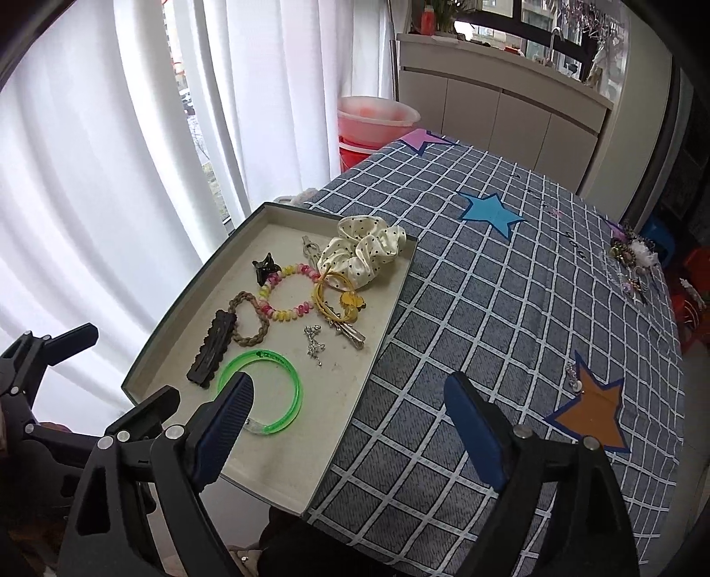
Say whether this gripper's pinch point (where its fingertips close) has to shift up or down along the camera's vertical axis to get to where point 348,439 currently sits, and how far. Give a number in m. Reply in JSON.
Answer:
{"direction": "down", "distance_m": 0.077}

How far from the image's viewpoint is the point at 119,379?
52.4 centimetres

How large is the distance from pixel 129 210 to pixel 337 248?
0.485 metres

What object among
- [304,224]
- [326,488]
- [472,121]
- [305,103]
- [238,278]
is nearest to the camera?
[326,488]

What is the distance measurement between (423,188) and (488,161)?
0.251 m

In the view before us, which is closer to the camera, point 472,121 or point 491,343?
point 491,343

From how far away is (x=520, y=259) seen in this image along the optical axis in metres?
0.322

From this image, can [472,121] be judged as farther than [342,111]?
Yes

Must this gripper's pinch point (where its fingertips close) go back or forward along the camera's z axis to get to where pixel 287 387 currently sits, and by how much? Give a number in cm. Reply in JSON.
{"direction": "forward", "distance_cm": 10.2}

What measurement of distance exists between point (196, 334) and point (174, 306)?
0.131 feet

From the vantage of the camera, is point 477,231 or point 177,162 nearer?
point 477,231

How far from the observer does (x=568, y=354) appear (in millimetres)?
238

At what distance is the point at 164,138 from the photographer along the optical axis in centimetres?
40.6

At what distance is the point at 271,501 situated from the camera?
5.92 inches

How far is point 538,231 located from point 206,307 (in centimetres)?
49.6

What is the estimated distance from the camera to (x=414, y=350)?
0.838ft

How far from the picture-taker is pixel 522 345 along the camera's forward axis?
0.816ft

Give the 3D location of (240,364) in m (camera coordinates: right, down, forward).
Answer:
(-0.101, 0.058, 0.241)

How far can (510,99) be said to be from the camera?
0.912m

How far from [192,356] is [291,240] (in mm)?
188

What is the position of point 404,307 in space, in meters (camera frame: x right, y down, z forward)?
(0.060, 0.004, 0.284)

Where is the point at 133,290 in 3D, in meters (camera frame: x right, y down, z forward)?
(-0.513, -0.031, 0.508)

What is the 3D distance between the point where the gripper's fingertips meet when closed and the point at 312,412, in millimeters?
111

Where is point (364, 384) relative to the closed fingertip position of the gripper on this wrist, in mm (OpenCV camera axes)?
(12, 28, 79)

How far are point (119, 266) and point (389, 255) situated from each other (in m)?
0.581

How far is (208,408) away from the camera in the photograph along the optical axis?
85mm

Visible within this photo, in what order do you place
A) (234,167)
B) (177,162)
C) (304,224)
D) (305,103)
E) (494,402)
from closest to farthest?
(494,402) → (304,224) → (177,162) → (234,167) → (305,103)
